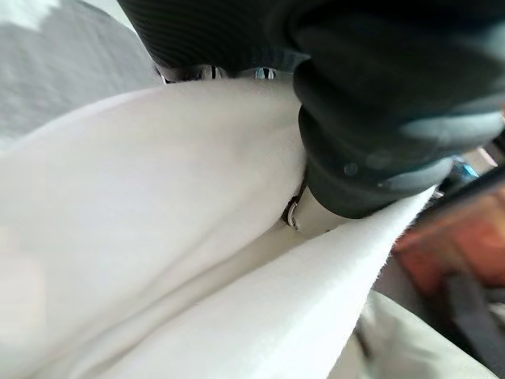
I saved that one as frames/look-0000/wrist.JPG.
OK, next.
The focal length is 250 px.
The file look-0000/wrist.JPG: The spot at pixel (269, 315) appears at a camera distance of 9.0 centimetres.
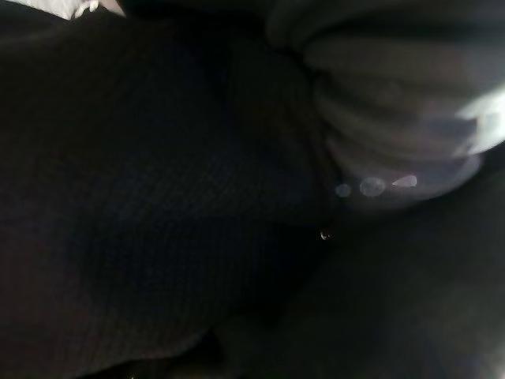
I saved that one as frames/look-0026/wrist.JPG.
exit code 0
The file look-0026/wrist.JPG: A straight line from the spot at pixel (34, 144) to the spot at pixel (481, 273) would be 12.1 centimetres long.
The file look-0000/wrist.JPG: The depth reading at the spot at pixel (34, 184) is 10.1 centimetres.
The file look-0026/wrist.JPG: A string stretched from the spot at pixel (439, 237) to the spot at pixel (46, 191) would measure 11.2 centimetres.
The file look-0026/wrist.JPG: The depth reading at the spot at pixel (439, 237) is 6.8 centimetres.
